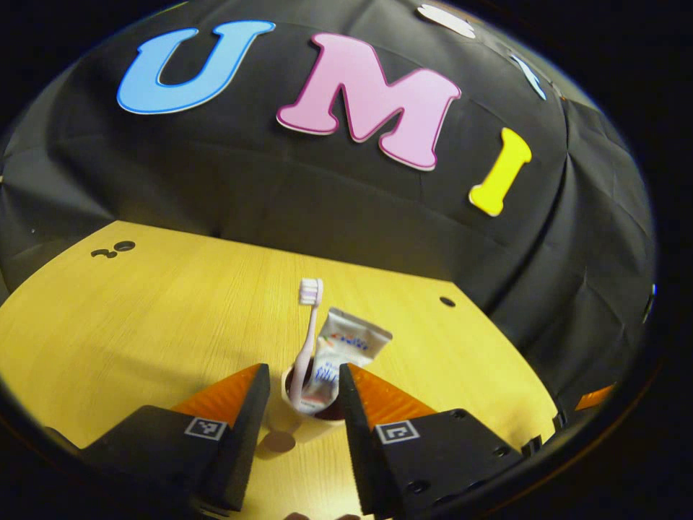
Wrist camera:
What's the camera's distance to pixel (404, 177)? Maybe 18.6 inches.
Give me the range from the camera to the pale cup near (310, 419). About 4.8 inches.
Identify the one closer to the camera: pixel (480, 217) or the white toothpaste tube near (343, 354). The white toothpaste tube near (343, 354) is nearer.
Is pixel (389, 208) nearer to the camera than pixel (443, 370), or the other way round? That would be pixel (443, 370).
Depth reading at pixel (315, 233)? Somewhere near 21.1 inches.
Can you tell how much farther the camera is from pixel (482, 204) than from pixel (182, 195)? Pixel (482, 204) is 5.4 inches farther back.
The white toothpaste tube near (343, 354) from pixel (480, 217), distance? They're about 23.9 inches apart.
